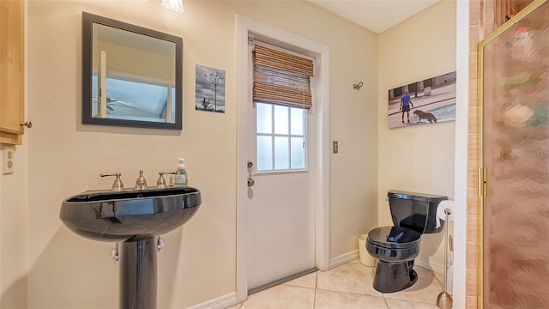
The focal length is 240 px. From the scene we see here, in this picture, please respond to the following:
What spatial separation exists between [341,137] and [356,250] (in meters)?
1.15

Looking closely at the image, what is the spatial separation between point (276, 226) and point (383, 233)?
86 centimetres

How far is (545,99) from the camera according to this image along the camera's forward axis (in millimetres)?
1095

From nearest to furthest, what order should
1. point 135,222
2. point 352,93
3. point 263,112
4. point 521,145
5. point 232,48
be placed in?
point 135,222
point 521,145
point 232,48
point 263,112
point 352,93

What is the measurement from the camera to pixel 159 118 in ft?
4.66

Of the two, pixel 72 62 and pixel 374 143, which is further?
pixel 374 143

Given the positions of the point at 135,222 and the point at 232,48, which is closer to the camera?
the point at 135,222

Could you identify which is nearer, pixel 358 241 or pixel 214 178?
pixel 214 178

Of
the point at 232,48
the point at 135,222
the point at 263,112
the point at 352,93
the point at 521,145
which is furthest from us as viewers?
the point at 352,93

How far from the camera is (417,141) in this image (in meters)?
2.27

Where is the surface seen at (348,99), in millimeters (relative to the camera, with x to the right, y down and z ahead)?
(733, -546, 2377)

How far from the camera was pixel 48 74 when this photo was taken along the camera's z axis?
1164 millimetres

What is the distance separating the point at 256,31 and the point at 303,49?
483mm

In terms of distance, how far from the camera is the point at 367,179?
2539 mm

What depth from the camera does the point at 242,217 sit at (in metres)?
1.73

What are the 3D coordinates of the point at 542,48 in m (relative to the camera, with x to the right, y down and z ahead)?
(1.22, -0.48, 1.10)

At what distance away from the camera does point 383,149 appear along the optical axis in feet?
8.50

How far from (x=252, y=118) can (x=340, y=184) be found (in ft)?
3.55

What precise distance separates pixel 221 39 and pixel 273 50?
0.48 metres

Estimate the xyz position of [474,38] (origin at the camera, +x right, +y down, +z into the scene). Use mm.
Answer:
(1157, -671, 1390)

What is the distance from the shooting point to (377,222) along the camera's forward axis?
103 inches

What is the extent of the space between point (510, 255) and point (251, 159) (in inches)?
64.3

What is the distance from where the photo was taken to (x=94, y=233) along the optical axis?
37.3 inches
